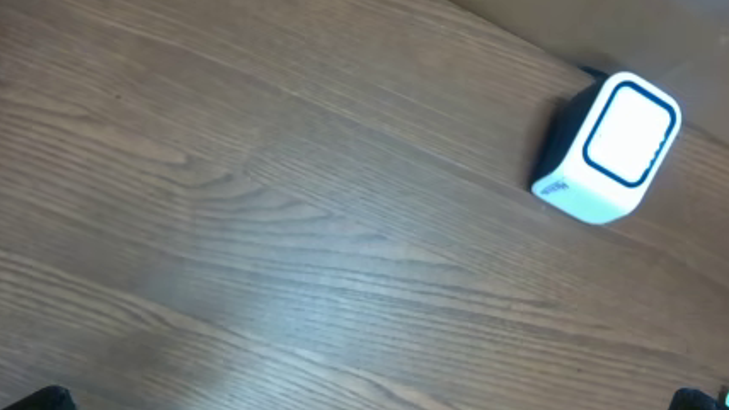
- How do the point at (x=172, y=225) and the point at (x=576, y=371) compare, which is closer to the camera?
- The point at (x=172, y=225)
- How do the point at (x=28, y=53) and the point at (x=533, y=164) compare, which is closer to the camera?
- The point at (x=28, y=53)
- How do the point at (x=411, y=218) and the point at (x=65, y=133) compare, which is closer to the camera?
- The point at (x=65, y=133)
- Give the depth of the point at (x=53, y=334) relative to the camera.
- Roughly 41.0 cm
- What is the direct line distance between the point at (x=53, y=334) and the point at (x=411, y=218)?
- Roughly 30.8 cm
